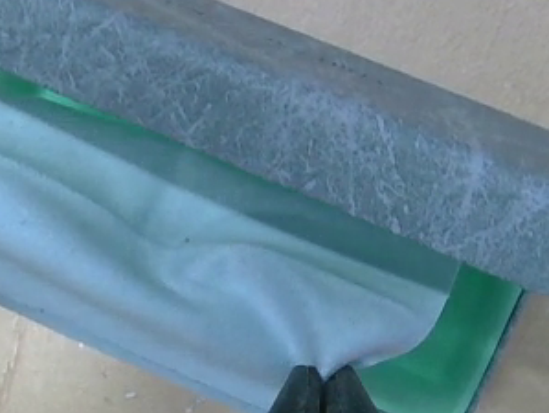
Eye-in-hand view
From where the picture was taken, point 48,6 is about 13.1 cm away.
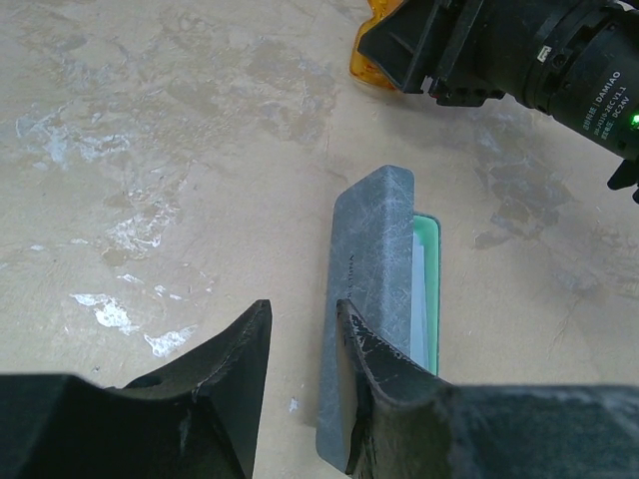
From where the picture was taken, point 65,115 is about 25.4 cm away.
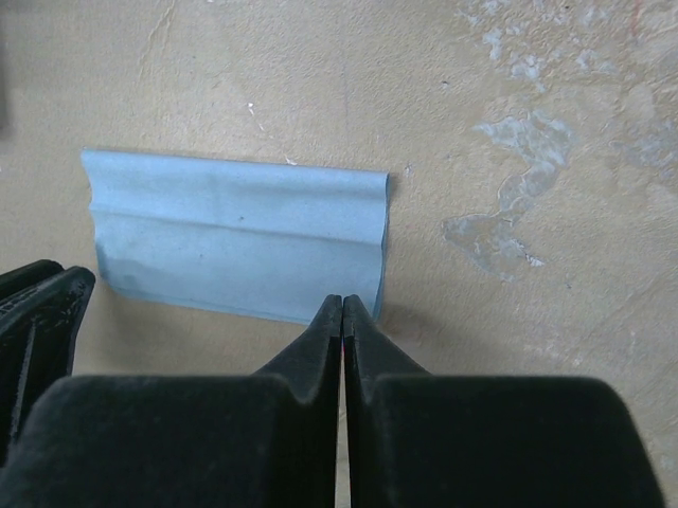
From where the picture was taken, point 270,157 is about 16.7 cm away.
